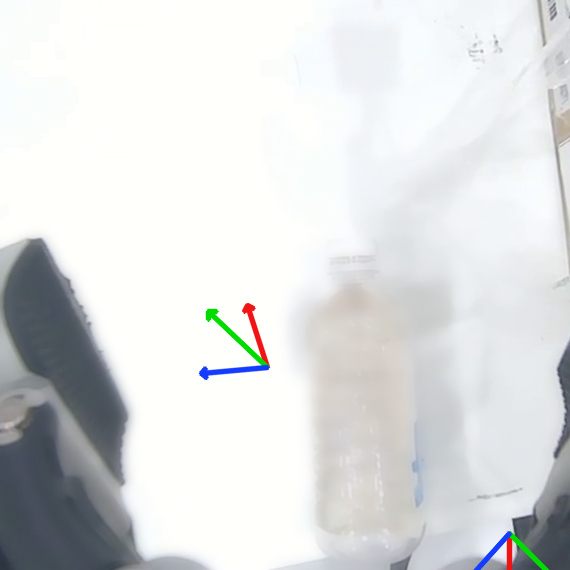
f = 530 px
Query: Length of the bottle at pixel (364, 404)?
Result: Around 6.6 inches, longest side.
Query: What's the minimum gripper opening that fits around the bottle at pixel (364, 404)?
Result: I'd estimate 2.3 inches.
